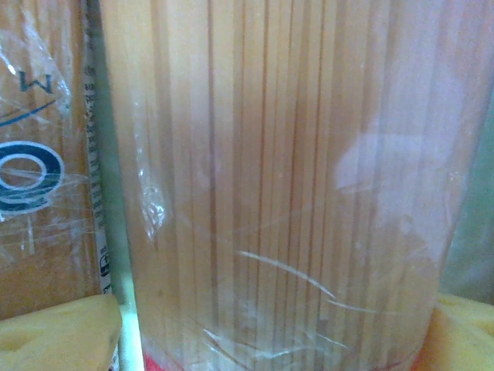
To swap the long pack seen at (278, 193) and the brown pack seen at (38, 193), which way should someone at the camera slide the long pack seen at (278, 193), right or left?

left

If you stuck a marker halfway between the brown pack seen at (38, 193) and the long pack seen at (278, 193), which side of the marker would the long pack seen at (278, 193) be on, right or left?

right

